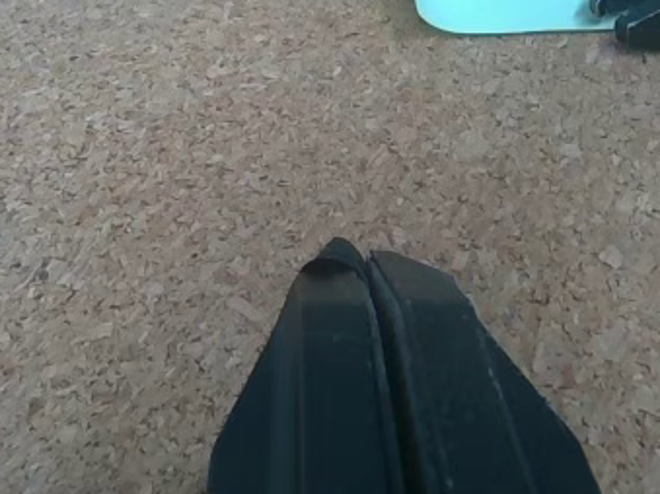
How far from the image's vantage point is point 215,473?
0.224 feet

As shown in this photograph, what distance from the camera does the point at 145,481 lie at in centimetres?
8.9

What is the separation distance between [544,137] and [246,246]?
0.174ft

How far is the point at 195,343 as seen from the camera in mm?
101

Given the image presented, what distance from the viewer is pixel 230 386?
9.7 cm

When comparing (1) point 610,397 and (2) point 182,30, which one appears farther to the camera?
(2) point 182,30

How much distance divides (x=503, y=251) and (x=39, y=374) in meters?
0.07

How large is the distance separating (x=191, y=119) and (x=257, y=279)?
1.34 inches

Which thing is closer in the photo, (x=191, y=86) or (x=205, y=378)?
(x=205, y=378)

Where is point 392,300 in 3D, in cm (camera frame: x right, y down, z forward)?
(0.7, 0.6, 8.4)

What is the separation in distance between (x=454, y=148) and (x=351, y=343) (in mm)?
58

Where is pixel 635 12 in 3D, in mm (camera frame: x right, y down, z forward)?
(54, -42, 136)

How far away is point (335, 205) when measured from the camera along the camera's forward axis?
11.6 centimetres

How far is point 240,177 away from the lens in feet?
0.39

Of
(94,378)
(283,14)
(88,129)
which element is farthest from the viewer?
(283,14)

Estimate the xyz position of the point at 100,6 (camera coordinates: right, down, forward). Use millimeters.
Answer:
(-44, -46, 143)

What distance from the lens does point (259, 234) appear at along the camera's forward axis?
0.11 meters

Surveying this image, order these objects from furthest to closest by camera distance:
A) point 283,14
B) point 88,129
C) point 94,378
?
point 283,14 > point 88,129 > point 94,378

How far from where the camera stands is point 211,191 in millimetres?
117

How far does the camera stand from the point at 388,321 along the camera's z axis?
0.263ft

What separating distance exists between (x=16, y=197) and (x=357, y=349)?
0.07 meters

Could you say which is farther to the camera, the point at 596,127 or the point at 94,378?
the point at 596,127

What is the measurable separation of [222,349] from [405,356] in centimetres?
3.4
